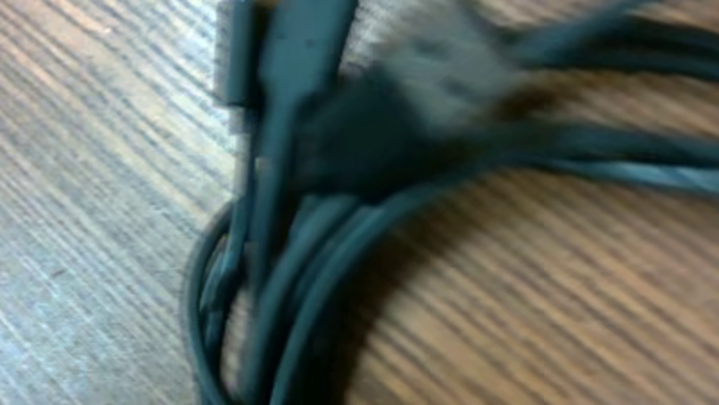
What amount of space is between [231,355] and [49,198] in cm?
5.5

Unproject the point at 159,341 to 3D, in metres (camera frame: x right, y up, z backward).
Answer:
(-0.040, -0.028, -0.110)

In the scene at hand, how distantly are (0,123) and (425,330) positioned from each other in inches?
4.10

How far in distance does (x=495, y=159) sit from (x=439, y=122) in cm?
1.2

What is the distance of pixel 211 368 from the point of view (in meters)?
0.10

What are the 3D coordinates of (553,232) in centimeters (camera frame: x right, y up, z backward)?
(3.1, -0.5, -9.5)

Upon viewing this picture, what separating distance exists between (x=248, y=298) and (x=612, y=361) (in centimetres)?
6.1

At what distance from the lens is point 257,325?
0.09 meters

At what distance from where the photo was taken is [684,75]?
0.09m

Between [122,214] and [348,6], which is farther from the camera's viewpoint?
[122,214]

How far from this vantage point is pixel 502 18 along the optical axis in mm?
101

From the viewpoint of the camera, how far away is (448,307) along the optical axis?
9.8 cm

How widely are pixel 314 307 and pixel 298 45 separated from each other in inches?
1.59

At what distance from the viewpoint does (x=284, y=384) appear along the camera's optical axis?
0.09 meters

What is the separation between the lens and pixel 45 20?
0.12 m

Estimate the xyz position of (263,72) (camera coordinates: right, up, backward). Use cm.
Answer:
(-1.5, 2.0, -9.1)

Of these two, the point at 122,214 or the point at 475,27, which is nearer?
the point at 475,27

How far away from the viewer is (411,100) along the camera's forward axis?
0.269ft

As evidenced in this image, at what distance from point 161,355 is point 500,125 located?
76 mm

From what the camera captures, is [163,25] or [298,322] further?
[163,25]

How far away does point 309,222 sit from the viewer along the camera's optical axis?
91mm
